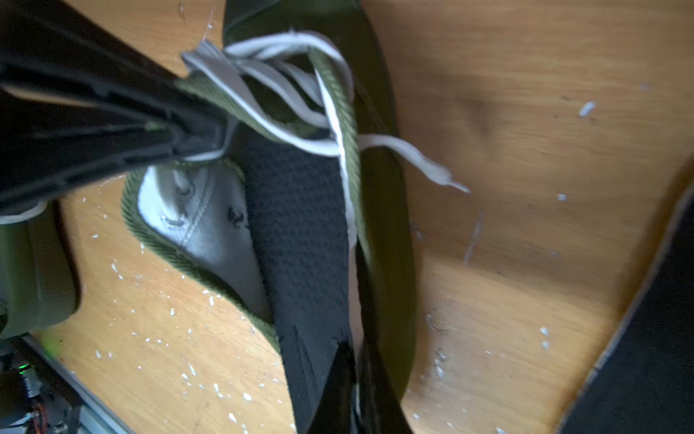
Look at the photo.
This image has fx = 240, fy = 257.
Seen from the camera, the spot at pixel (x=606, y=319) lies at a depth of 12.8 centimetres.
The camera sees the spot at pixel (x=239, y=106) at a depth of 8.1 centimetres.
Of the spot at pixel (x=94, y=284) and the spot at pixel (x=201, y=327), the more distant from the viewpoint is the spot at pixel (x=94, y=284).
